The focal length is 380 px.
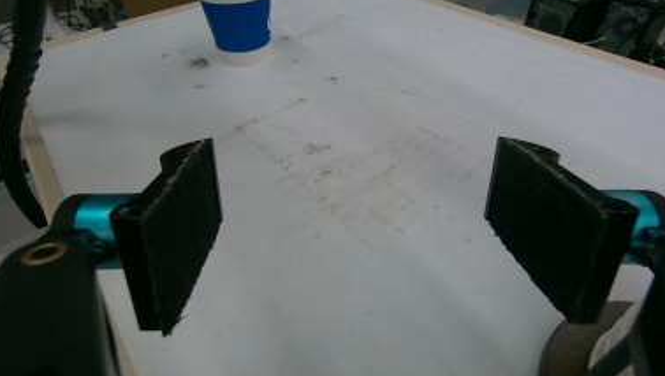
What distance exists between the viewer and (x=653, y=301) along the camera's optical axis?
7.1 cm

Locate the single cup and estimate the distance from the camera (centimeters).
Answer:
(238, 16), 37.8 centimeters

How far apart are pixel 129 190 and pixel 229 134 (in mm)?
92

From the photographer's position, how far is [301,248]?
239 millimetres

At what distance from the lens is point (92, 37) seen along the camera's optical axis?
483 millimetres

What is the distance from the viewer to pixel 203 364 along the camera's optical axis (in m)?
0.189

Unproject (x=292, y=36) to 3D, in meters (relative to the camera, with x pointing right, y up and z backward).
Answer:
(-0.050, 0.191, -0.474)

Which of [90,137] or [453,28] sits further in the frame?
[453,28]

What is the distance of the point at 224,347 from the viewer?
0.195 m

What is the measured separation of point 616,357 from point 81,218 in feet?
0.516

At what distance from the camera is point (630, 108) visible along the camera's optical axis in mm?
344

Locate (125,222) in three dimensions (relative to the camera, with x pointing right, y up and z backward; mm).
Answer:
(-36, -6, -66)

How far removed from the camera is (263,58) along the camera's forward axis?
0.424 m

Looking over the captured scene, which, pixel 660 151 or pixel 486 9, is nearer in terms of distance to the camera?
pixel 660 151

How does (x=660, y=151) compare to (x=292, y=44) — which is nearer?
(x=660, y=151)

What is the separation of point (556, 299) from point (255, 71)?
38.3cm

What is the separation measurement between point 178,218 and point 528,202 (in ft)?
0.263

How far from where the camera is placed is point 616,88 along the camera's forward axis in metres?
0.369
